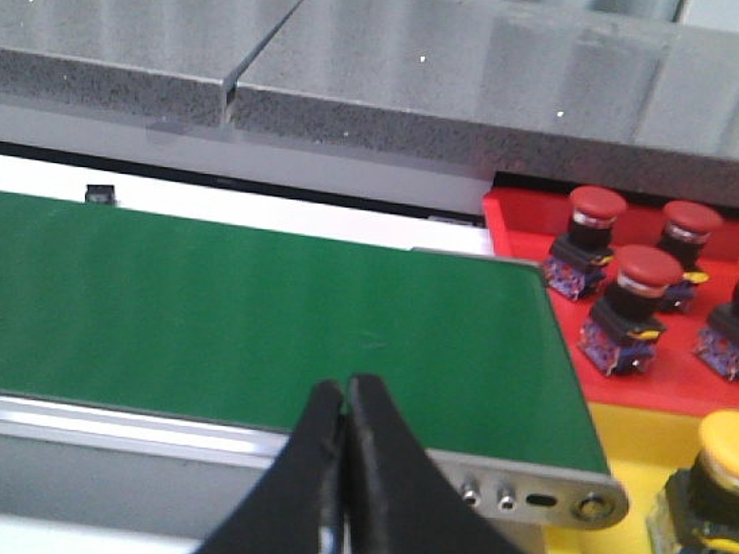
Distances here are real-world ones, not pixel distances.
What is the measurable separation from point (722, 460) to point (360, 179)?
0.35m

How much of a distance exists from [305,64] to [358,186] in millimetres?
117

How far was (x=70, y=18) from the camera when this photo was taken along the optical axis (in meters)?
0.58

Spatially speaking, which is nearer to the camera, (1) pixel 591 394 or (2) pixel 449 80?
(1) pixel 591 394

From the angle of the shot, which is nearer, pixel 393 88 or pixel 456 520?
pixel 456 520

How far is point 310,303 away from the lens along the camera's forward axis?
327 millimetres

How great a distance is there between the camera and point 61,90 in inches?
19.99

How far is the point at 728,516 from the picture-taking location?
282 millimetres

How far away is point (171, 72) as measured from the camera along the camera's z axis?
0.50 m

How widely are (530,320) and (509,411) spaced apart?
0.235 feet

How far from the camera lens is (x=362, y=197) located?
1.859ft

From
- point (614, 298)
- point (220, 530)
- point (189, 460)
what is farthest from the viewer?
point (614, 298)

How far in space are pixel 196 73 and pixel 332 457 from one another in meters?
0.47

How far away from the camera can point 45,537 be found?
0.920 ft

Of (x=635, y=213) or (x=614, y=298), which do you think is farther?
(x=635, y=213)

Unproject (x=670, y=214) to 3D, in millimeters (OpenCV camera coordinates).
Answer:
(204, -42, 461)

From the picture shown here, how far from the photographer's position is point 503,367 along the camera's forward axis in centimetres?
30.8

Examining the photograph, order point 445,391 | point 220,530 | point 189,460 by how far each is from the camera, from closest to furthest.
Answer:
point 220,530
point 189,460
point 445,391

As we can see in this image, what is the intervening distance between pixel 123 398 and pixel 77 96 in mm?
341

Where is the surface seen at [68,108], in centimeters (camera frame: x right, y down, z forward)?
(-24.3, -13.6, 52.5)

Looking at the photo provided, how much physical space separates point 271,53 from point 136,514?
42.2cm

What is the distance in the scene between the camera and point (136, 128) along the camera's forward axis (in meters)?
0.53

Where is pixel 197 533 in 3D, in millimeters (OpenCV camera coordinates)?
(-73, 109, 287)
